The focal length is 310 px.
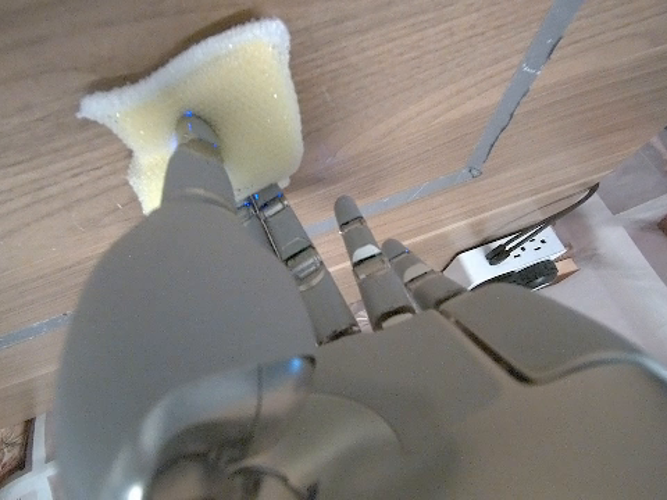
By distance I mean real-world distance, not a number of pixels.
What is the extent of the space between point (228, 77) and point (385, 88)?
0.261 feet

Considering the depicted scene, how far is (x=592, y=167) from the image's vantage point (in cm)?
35.5

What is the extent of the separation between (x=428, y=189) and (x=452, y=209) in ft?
0.210

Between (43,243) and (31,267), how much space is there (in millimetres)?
26

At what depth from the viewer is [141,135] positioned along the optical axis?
11.8 cm

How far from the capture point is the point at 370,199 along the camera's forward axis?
243 mm

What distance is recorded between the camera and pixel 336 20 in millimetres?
121

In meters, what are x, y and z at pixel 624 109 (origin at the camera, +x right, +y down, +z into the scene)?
(0.225, -0.101, 0.269)

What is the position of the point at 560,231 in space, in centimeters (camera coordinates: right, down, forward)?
(34.4, -2.5, 51.2)

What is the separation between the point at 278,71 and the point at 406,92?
0.076 metres

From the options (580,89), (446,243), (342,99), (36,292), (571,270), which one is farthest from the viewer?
(571,270)

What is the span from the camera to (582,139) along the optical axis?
0.291m

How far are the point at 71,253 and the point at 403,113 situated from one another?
8.07 inches

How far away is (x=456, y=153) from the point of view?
9.15 inches

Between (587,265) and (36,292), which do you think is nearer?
(36,292)

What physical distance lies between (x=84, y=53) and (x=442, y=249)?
395 mm

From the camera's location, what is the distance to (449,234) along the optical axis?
379mm

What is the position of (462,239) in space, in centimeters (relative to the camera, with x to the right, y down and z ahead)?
(16.0, -1.1, 41.0)

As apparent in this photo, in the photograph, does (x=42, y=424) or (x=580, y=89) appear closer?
(x=580, y=89)

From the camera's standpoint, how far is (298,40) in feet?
0.398

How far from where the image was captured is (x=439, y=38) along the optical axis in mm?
146

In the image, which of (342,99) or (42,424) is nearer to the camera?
(342,99)

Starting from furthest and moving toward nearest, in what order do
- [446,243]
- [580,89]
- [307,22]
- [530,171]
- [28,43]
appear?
[446,243], [530,171], [580,89], [307,22], [28,43]
